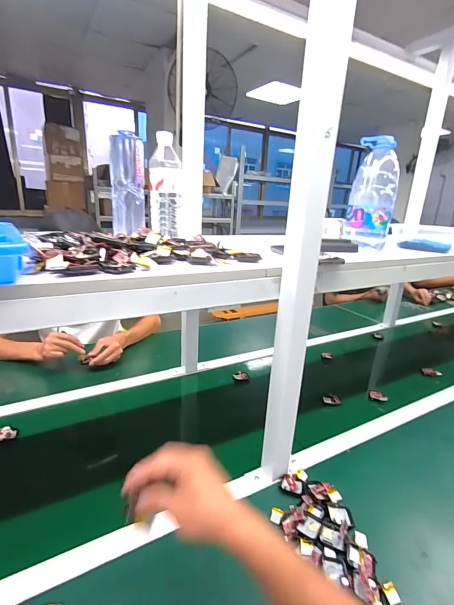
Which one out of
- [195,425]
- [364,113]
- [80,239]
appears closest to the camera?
[80,239]

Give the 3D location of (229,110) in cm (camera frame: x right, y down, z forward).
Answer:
(1.6, -138.6, 228.2)

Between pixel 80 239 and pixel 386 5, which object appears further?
pixel 386 5

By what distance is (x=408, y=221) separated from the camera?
1217 mm

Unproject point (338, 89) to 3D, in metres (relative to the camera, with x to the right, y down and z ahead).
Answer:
(0.146, -0.280, 0.416)

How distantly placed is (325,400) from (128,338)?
0.640 meters

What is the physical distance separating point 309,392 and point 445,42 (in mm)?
1240

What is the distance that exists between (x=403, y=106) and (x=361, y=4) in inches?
23.84

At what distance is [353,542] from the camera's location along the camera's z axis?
0.494 m

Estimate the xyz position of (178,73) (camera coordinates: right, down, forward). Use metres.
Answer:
(-0.115, -0.546, 0.756)

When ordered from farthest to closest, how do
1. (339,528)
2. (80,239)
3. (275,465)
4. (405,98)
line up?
(405,98)
(275,465)
(339,528)
(80,239)

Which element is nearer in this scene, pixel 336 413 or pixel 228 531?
pixel 228 531

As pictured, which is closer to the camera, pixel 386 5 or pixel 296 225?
pixel 296 225

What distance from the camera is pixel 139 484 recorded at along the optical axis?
14.17 inches

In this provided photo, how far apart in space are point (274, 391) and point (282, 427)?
0.069m

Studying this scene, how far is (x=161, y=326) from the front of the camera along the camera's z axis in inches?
48.61

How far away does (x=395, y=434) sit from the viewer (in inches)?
29.00

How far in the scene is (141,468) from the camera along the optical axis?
364 millimetres

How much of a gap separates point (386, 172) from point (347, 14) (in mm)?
364

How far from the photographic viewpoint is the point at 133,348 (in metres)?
1.113

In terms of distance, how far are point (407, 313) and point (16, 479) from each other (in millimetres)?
1717

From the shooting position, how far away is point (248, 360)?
95.0cm

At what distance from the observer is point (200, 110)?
2.460 ft
